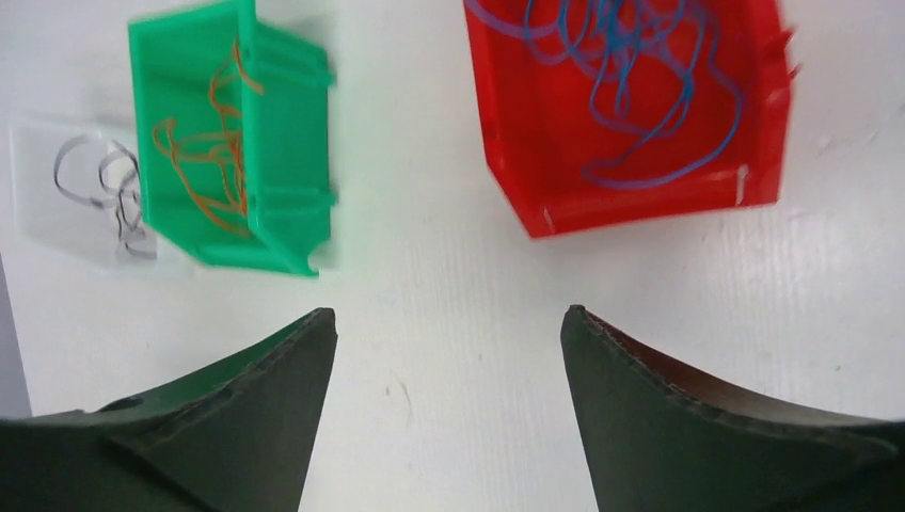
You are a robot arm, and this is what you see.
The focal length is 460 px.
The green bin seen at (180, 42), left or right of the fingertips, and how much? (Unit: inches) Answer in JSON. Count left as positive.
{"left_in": 7.2}
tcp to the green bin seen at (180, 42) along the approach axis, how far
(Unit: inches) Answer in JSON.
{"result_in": 9.3}
